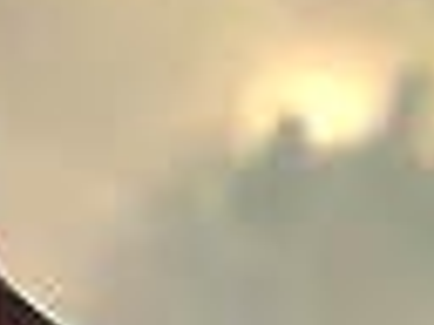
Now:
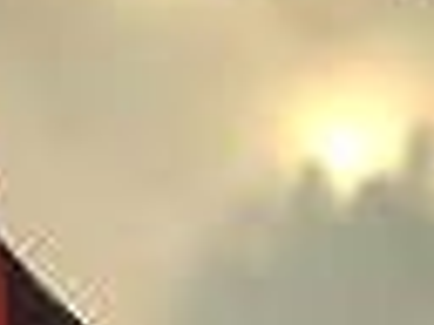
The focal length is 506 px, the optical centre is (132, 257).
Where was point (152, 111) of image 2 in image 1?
[94, 39]
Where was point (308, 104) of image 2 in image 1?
[276, 35]
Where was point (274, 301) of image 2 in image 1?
[230, 263]
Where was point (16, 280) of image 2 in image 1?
out of view
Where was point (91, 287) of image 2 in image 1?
[17, 244]
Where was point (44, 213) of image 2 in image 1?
out of view
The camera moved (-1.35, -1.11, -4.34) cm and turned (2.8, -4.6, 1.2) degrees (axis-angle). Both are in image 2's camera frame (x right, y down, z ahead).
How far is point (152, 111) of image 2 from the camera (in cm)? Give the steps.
Match in image 1: (94, 39)
Lens distortion: too large to triangulate
Depth by eye ~ 29.1 cm
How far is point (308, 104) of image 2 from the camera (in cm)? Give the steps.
Match in image 1: (276, 35)
Lens distortion: too large to triangulate
Depth by eye ~ 26.3 cm
